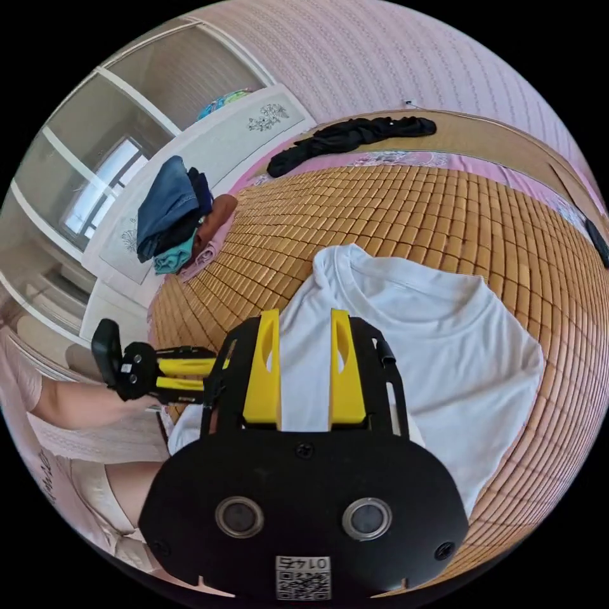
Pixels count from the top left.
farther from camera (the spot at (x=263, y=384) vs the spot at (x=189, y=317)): The spot at (x=189, y=317)
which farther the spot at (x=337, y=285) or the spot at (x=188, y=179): The spot at (x=188, y=179)
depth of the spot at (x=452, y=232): 20 cm
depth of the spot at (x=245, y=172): 91 cm
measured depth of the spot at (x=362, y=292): 22 cm
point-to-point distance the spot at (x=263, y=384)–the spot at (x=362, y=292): 19 cm
